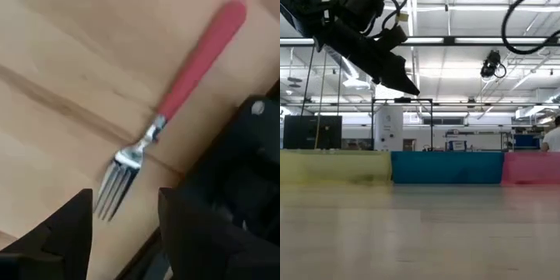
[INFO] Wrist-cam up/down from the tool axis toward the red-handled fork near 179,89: up
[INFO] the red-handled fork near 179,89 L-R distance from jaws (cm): right 4.9
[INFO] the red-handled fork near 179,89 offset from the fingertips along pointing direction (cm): 11.9
